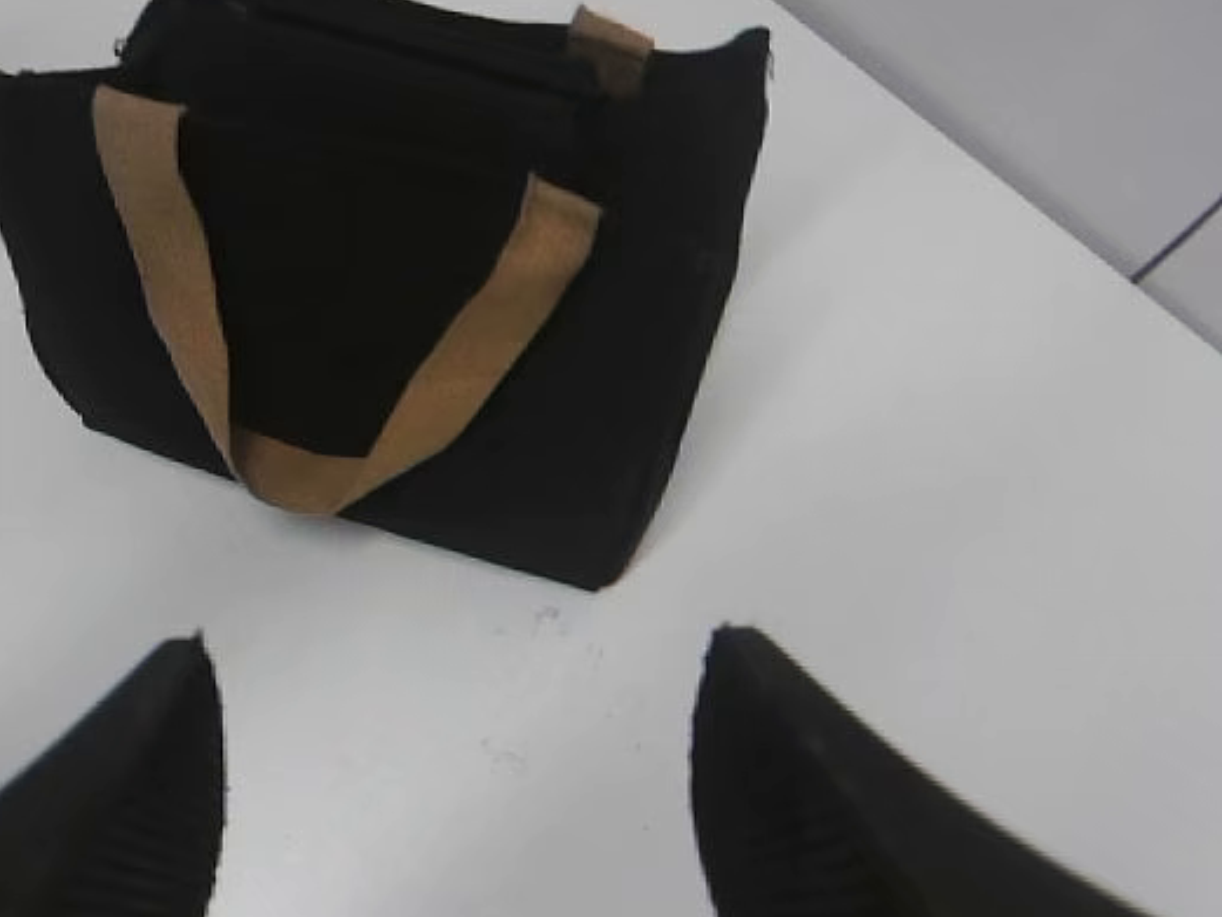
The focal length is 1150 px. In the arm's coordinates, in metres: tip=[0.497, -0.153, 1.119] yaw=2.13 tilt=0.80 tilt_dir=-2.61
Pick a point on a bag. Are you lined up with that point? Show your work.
Bag: at (376, 249)
Where the gripper would land if lowered straight down: (429, 877)
Error right in the picture ≈ -0.017 m
Error up in the picture ≈ 0.180 m
Picture right, in the arm's axes = (cos(yaw), sin(yaw)) = (cos(2.13), sin(2.13)) = (-0.531, 0.848)
Picture up, in the arm's axes = (-sin(yaw), cos(yaw)) = (-0.848, -0.531)
Move = error right × picture right + error up × picture up = -0.017 × (-0.531, 0.848) + 0.180 × (-0.848, -0.531) = (-0.144, -0.110) m
Target = tip + move = (0.497, -0.153) + (-0.144, -0.110) = (0.353, -0.263) m
Distance to move = √((-0.144)² + (-0.110)²) = 0.181 m
Lined up (within 0.02 m)? 0.181 ≥ 0.02, so no
